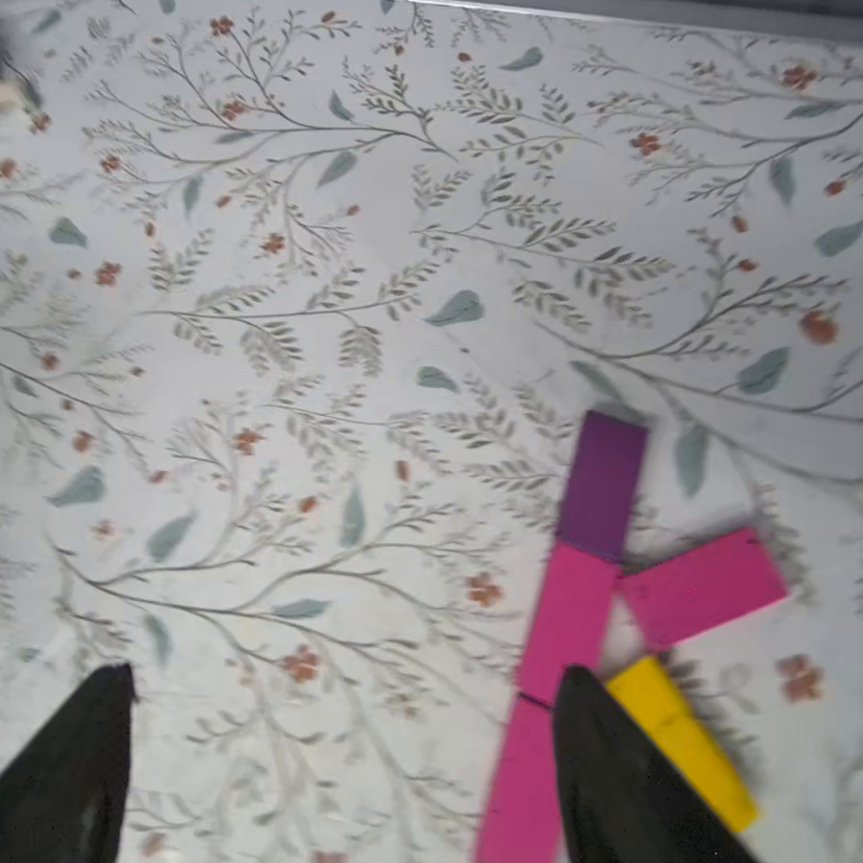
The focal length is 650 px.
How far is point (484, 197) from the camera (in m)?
0.378
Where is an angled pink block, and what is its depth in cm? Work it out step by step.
Pixel: (713, 581)
Endpoints: (635, 617), (770, 559)
Apparent span = √((770 - 635)² + (617 - 559)²) = 147 px
Physical span ≈ 6.1 cm
Depth = focal length × physical span / apparent span = 650 × 6.1 / 147 = 27.0 cm
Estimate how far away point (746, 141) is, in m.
0.358
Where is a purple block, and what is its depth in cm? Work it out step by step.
Pixel: (611, 446)
Endpoints: (586, 551), (618, 420)
Apparent span = √((618 - 586)² + (551 - 420)²) = 135 px
Physical span ≈ 5.9 cm
Depth = focal length × physical span / apparent span = 650 × 5.9 / 135 = 28.4 cm
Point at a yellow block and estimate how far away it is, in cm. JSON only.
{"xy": [642, 689], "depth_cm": 26.2}
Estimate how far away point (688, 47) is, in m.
0.390
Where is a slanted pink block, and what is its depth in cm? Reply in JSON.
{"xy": [579, 577], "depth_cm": 28.1}
